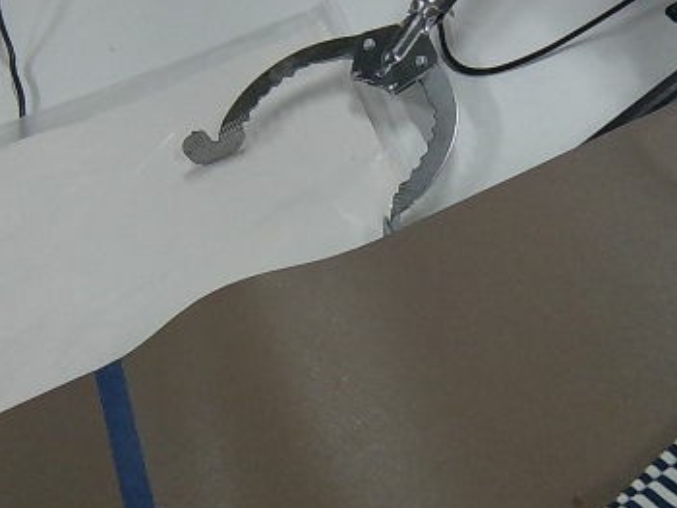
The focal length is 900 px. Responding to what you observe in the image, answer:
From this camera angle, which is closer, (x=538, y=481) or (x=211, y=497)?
(x=538, y=481)

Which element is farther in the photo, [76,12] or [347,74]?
[76,12]

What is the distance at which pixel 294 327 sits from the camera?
30.5 centimetres

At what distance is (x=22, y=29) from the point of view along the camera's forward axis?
647 millimetres

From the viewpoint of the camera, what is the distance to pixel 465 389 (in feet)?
0.90

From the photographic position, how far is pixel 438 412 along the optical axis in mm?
273

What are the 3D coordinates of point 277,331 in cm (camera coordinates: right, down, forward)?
(-2.0, 2.6, 30.6)

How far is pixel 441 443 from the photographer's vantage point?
0.876 feet

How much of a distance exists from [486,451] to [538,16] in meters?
0.33

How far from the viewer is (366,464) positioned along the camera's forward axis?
0.27m

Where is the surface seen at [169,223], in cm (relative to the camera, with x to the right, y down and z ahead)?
(-9.1, -1.6, 49.9)

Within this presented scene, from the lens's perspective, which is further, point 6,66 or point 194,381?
point 6,66

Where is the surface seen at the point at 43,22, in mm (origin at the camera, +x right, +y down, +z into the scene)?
(-200, -158, 646)

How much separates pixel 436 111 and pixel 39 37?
0.31 m

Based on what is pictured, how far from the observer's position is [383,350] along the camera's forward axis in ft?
0.95

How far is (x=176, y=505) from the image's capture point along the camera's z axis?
0.920 ft

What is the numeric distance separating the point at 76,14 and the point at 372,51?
24.4 cm

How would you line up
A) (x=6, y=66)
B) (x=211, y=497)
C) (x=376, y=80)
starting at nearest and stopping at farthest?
(x=211, y=497)
(x=376, y=80)
(x=6, y=66)

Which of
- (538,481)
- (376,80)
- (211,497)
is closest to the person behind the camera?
(538,481)

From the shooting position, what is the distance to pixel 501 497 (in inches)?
9.94

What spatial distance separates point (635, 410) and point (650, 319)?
31 mm

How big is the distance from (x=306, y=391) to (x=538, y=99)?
0.26 m

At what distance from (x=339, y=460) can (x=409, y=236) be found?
0.09 metres
